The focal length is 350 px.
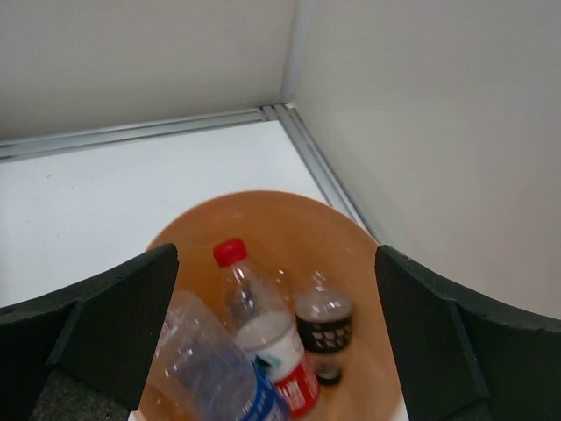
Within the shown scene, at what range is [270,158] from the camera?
2.305 feet

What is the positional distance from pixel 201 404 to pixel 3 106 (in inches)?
25.49

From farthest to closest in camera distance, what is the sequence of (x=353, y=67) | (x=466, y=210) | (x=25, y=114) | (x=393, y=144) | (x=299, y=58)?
1. (x=299, y=58)
2. (x=25, y=114)
3. (x=353, y=67)
4. (x=393, y=144)
5. (x=466, y=210)

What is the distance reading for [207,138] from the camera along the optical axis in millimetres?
707

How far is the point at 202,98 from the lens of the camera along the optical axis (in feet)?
2.477

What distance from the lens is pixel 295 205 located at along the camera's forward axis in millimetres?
343

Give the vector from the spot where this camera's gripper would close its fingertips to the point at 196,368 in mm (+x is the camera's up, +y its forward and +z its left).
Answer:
(-104, 113, 65)

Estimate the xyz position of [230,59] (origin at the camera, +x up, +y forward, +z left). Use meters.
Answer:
(0.307, 0.707, 0.119)

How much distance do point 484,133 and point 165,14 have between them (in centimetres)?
54.2

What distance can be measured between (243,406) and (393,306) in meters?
0.200

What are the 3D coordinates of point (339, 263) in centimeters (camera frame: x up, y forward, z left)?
(-5.8, 36.2, -5.4)

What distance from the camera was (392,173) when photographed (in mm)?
555

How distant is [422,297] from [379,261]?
0.045 metres

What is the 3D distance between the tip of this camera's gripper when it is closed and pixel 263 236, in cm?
22.3

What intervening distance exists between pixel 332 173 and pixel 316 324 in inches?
15.88

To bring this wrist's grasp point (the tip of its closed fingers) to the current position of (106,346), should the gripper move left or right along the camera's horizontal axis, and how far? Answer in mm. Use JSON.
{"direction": "left", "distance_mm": 44}

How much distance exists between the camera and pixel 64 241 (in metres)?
0.525

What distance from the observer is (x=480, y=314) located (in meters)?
0.074

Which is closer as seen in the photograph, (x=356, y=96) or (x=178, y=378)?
(x=178, y=378)

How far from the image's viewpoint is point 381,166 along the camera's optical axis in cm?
57.5

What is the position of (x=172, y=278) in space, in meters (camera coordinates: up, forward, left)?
(-0.030, 0.144, 0.049)

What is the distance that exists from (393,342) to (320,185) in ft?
1.861

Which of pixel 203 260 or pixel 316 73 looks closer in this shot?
pixel 203 260

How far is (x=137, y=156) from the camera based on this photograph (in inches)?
25.46

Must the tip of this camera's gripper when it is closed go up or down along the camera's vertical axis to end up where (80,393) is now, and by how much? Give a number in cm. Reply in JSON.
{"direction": "down", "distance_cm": 2.5}

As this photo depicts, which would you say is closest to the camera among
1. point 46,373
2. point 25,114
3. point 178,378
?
point 46,373

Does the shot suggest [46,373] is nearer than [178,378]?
Yes
